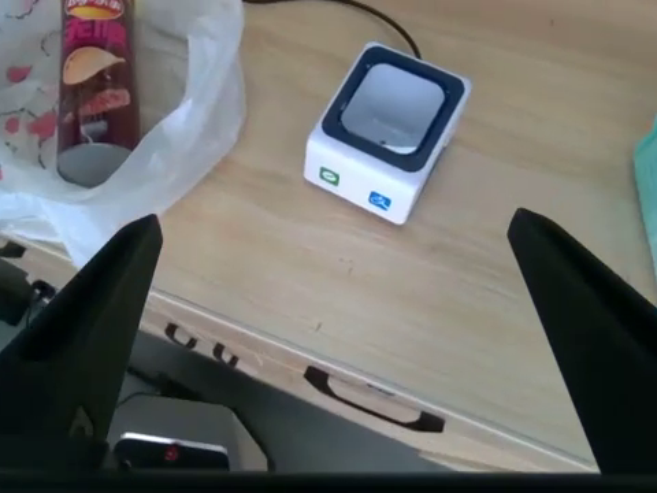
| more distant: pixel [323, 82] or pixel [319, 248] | pixel [323, 82] |
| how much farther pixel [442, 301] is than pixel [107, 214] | 5 cm |
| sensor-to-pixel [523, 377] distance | 35 cm |
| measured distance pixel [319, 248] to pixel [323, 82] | 17 cm |
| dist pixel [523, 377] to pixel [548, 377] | 2 cm |
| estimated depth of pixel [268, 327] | 34 cm |
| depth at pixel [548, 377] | 35 cm |
